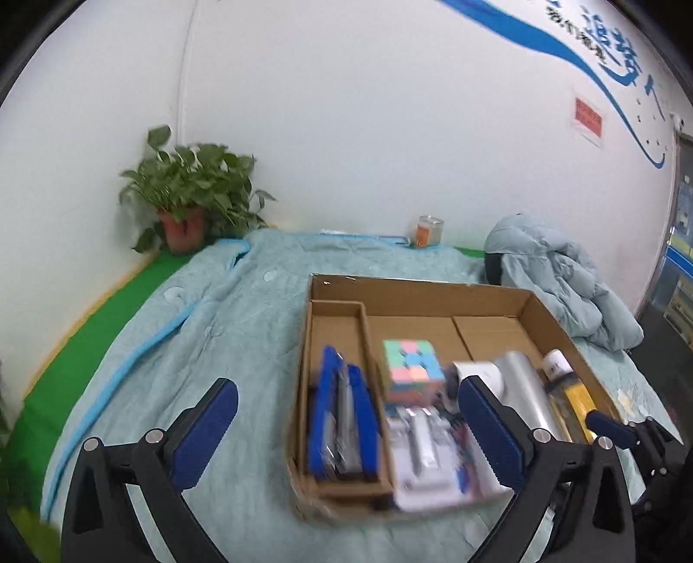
Could you check if the point at (559, 332) is closer to the camera than 0.2 m? Return a boolean. -> False
What's the range from the camera to the point at (297, 276)? Give it in meters. No need to be exact. Just the number. -> 0.61
depth from camera for the point at (350, 347)
Give it in meters. No need to be exact. Just the number. -> 0.35
Farther one, the point at (501, 248) or the point at (358, 397)? -> point at (501, 248)
